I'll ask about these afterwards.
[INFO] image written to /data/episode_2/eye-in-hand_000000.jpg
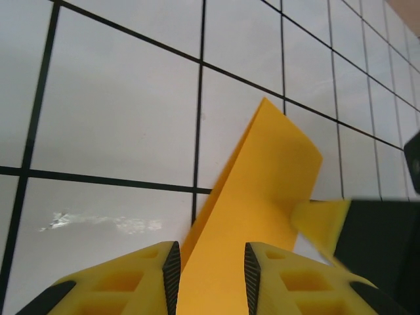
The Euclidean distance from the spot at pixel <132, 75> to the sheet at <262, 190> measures 13.5 centimetres.
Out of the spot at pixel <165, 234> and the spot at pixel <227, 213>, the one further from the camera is the spot at pixel <227, 213>.
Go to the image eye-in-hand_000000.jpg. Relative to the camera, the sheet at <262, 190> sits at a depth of 21.9 centimetres.
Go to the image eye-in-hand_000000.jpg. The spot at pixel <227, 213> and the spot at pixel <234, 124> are 7.2 centimetres apart.
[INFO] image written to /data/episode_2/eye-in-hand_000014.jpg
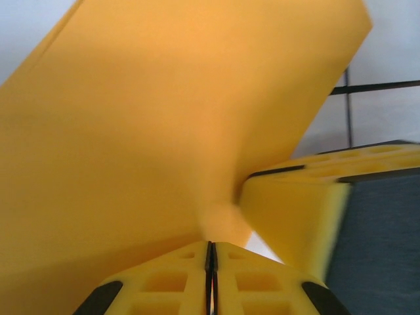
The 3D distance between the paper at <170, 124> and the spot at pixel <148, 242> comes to 4.0 centimetres.
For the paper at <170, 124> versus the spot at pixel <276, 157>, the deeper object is the spot at pixel <276, 157>.
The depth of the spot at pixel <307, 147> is 12.6 centimetres.
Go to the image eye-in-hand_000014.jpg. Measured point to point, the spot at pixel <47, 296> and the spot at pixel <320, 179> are 8.5 centimetres apart.
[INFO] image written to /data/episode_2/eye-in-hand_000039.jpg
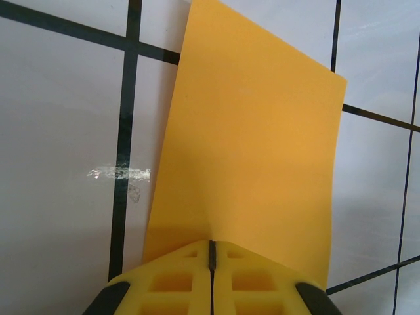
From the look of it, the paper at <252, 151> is 10.4 centimetres from the camera.
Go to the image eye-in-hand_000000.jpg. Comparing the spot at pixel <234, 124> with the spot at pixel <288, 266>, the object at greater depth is the spot at pixel <234, 124>.
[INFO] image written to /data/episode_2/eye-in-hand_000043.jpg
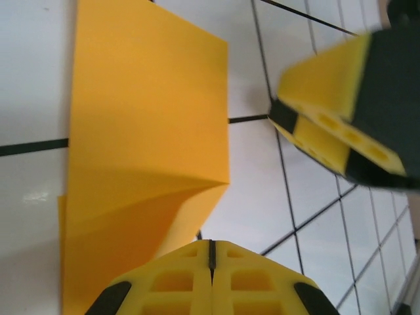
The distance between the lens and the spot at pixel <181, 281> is 7.3 centimetres.
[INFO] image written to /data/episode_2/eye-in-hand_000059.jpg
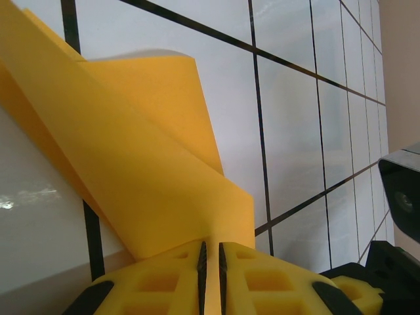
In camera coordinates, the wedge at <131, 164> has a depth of 7.5 centimetres.
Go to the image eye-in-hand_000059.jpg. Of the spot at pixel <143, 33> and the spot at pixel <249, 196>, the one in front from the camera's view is the spot at pixel <143, 33>.
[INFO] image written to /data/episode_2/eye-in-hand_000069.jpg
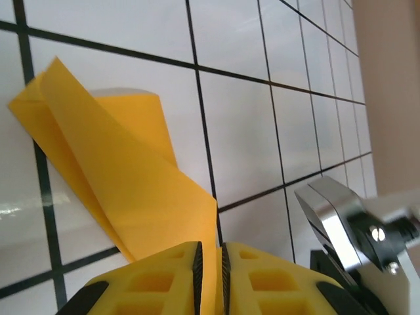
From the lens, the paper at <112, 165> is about 12.2 centimetres away.
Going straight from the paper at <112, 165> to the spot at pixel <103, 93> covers 3.6 centimetres.
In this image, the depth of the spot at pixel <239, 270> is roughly 6.9 centimetres.
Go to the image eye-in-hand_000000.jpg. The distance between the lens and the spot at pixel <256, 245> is 8.4 centimetres.
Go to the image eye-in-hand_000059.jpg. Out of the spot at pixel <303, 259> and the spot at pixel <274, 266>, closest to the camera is the spot at pixel <274, 266>.
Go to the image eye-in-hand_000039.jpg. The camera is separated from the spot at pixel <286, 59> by 11.1 centimetres.
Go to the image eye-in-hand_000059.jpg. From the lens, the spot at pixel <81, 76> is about 6.6 centimetres away.
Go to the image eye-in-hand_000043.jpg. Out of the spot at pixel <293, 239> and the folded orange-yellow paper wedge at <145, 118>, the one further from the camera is the spot at pixel <293, 239>.
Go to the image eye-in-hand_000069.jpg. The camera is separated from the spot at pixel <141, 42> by 14.7 centimetres.
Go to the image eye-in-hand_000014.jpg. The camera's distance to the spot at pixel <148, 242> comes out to 8.6 centimetres.
